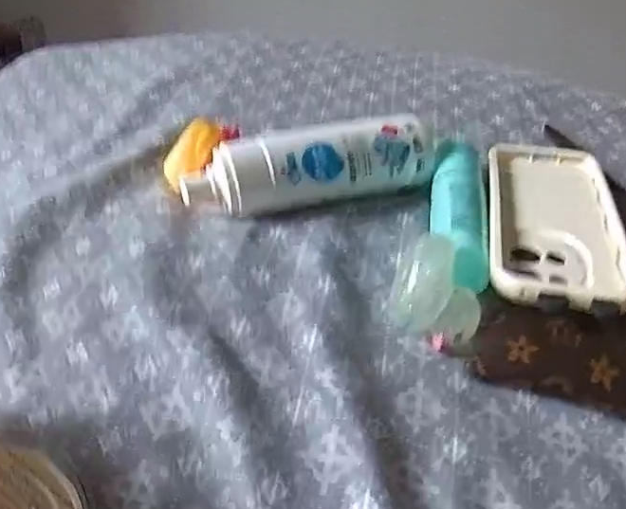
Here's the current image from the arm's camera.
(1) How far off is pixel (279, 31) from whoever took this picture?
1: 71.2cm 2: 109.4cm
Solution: 2
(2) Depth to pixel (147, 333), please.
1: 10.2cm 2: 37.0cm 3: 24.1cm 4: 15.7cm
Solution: 3
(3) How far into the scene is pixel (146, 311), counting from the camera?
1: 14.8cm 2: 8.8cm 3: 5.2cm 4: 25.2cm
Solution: 4
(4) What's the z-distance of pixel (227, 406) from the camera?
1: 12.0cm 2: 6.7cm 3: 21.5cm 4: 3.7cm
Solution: 3
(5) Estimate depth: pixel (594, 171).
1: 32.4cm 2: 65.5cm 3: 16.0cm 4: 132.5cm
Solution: 1
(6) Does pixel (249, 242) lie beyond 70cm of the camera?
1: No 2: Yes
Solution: 1
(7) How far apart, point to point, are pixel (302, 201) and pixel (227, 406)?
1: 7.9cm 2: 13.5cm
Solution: 2
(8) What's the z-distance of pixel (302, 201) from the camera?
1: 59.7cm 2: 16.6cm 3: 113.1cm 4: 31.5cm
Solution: 4
